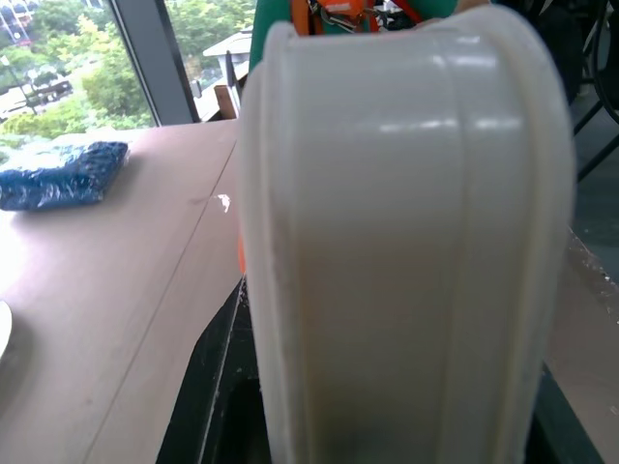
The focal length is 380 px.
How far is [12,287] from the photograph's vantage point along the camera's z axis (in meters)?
0.40

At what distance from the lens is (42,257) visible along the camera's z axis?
439 mm

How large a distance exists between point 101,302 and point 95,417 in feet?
0.40

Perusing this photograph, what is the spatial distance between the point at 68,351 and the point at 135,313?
59 mm

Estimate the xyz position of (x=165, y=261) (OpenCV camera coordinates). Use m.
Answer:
(-0.149, 0.029, 0.396)

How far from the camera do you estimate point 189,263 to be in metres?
0.39

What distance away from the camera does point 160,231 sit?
0.44m

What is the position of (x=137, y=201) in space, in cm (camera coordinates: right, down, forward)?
(-23.1, -4.3, 51.1)

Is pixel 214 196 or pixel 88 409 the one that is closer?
pixel 88 409

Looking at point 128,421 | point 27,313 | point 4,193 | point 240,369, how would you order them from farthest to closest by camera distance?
point 4,193, point 27,313, point 128,421, point 240,369

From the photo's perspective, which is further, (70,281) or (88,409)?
(70,281)

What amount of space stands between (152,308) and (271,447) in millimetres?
318

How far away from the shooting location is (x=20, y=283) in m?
0.40

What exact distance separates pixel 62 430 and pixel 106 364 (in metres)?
0.05

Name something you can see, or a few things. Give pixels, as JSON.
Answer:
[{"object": "white box", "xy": [387, 242]}]

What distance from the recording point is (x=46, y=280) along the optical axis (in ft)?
1.31

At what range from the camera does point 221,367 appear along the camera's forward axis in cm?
6.2

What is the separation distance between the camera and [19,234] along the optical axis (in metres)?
0.49
